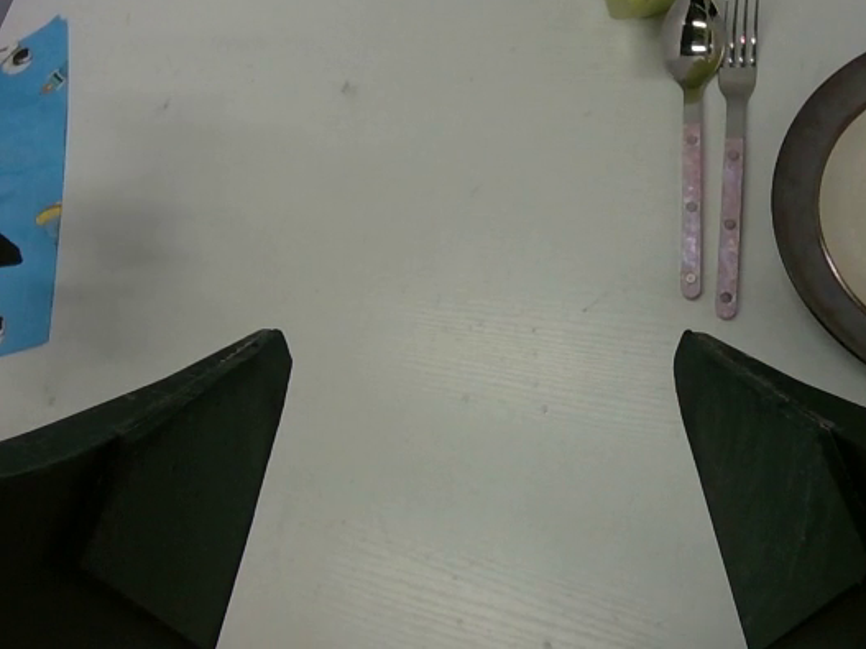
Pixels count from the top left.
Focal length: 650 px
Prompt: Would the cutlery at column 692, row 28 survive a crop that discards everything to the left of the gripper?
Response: yes

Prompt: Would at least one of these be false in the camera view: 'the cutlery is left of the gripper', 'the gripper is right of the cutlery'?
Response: yes

